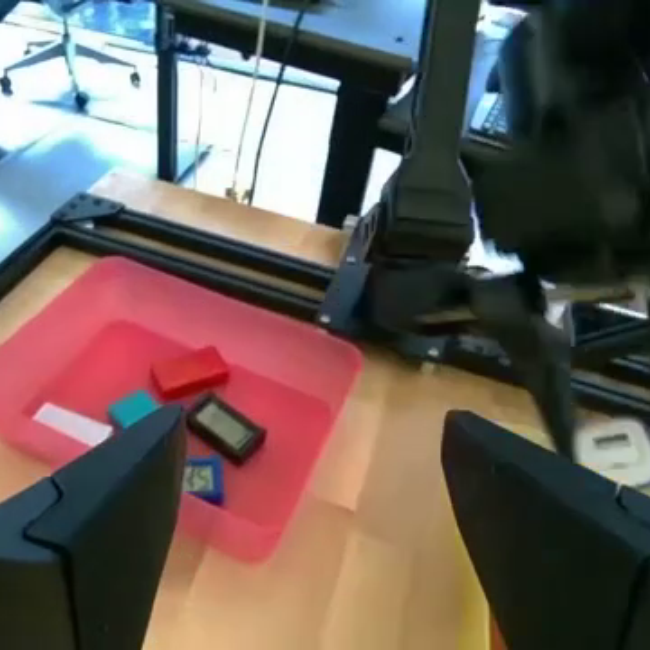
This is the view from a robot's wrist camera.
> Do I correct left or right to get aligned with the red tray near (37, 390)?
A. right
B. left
B.
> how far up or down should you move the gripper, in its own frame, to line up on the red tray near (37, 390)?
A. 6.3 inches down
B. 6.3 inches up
A.
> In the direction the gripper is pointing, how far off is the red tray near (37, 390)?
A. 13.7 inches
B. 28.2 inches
A.
